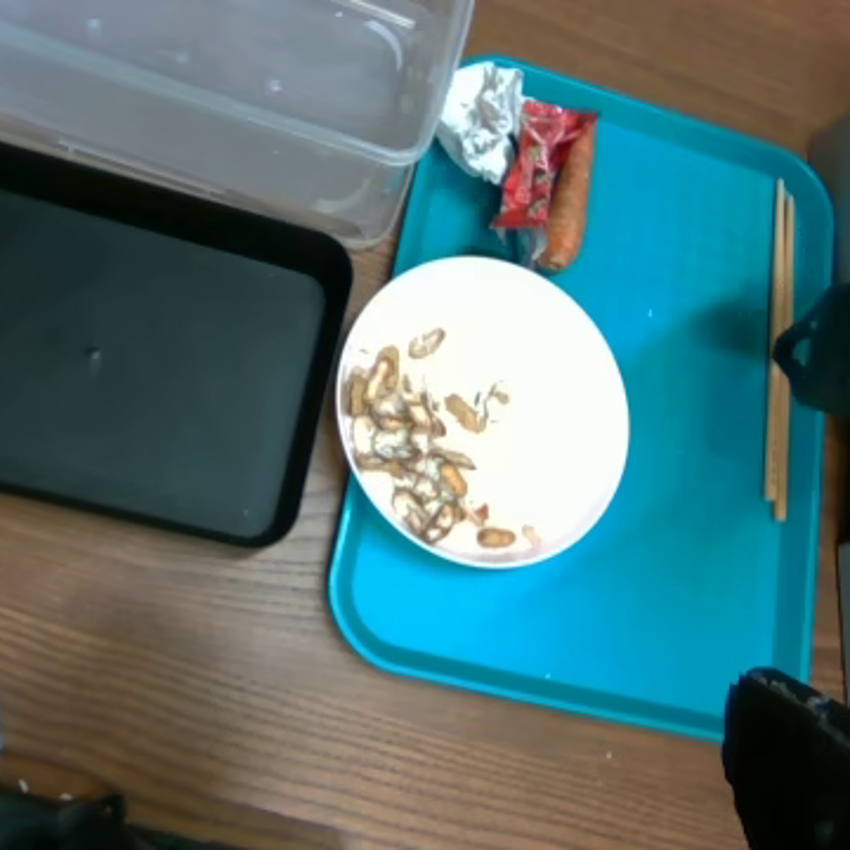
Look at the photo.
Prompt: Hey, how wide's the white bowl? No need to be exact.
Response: 185 mm

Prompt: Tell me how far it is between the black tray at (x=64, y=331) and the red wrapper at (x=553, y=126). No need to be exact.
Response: 335 mm

